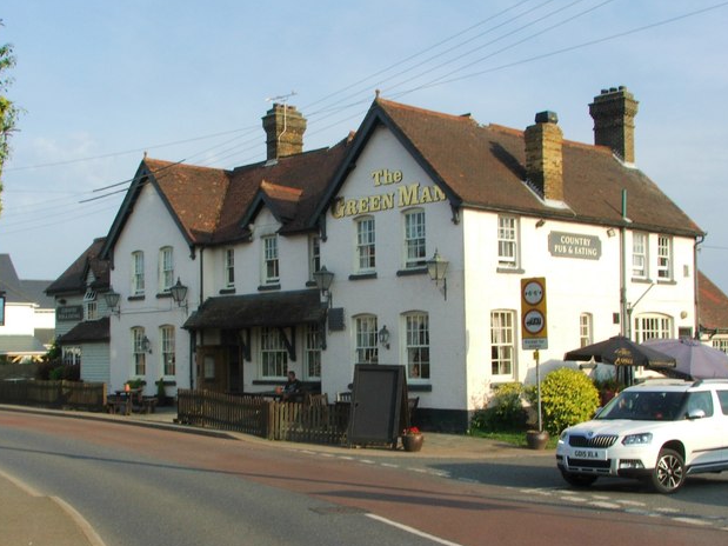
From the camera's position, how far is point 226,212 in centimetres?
3435

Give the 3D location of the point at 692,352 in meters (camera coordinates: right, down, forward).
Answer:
(8.54, 2.07, 24.83)

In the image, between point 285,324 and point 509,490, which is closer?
point 509,490

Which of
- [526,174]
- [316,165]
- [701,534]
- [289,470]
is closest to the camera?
[701,534]

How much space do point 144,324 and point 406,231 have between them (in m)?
13.7

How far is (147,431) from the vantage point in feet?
85.3

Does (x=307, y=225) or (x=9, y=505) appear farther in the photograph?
(x=307, y=225)

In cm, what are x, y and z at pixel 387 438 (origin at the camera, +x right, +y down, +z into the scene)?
(53, 369, 2135)

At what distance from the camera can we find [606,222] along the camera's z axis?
27999mm

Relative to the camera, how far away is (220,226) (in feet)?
110

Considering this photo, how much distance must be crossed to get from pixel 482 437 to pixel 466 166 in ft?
24.2

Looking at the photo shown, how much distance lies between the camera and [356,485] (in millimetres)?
15212

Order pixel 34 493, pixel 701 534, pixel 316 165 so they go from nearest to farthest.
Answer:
pixel 701 534
pixel 34 493
pixel 316 165

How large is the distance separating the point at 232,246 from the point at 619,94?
565 inches

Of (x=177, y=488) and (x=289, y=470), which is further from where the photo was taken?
(x=289, y=470)

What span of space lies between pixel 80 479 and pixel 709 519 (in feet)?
32.2

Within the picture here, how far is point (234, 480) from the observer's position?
614 inches

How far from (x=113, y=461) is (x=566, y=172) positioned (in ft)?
55.8

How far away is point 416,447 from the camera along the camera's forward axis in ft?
68.1

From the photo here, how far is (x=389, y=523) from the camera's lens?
1159 centimetres

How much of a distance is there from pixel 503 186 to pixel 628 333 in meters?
6.47

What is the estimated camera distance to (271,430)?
2351 cm

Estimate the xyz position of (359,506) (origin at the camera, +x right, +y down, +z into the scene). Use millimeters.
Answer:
(-64, 3160, 12930)
